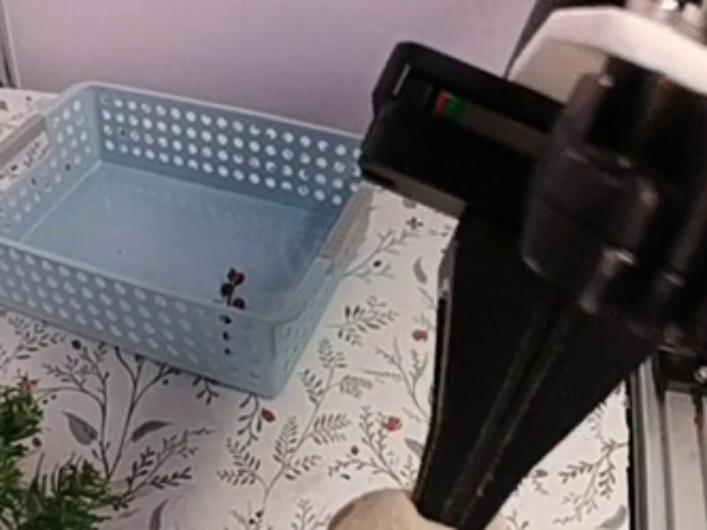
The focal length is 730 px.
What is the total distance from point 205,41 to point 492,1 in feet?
0.994

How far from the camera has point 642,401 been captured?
480mm

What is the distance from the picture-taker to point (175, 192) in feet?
2.040

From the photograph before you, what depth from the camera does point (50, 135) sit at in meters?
0.573

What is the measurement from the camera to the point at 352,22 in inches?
27.02

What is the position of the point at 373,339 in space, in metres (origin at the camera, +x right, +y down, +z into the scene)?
(0.014, 0.053, 0.511)

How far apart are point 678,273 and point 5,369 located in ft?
1.631

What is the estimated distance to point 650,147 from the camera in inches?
2.51

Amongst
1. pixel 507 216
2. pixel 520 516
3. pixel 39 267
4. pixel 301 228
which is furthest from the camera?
pixel 301 228

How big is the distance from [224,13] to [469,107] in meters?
0.636

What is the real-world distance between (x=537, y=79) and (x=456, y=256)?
1.59 inches

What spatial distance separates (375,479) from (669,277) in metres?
0.385

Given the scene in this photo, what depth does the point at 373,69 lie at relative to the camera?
714 mm

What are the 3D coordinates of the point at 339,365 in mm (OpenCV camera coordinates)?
(-10, 68, 493)

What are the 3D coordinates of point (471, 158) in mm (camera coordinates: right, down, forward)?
(23, -21, 138)

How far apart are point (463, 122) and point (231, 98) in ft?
2.222

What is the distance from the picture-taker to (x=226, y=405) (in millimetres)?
462

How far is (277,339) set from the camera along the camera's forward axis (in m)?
0.420

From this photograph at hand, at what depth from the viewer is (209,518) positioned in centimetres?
39.9

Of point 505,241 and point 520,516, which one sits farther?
point 520,516

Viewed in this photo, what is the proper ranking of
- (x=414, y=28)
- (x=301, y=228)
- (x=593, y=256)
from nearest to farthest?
1. (x=593, y=256)
2. (x=301, y=228)
3. (x=414, y=28)

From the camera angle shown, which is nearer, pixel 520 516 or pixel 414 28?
pixel 520 516

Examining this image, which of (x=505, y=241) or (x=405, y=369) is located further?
(x=405, y=369)
